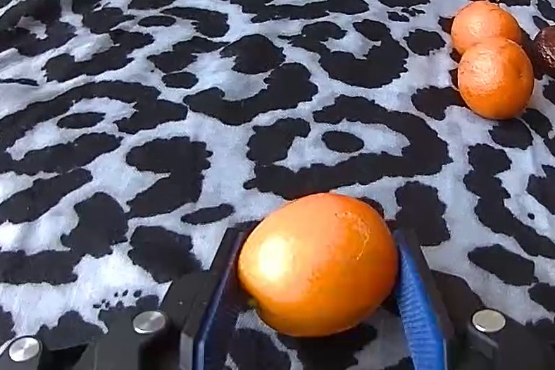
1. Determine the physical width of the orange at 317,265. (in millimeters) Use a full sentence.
Measured across, the orange at 317,265 comes to 38mm.
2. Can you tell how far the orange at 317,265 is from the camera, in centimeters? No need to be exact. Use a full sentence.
The z-distance from the camera to the orange at 317,265 is 10cm.
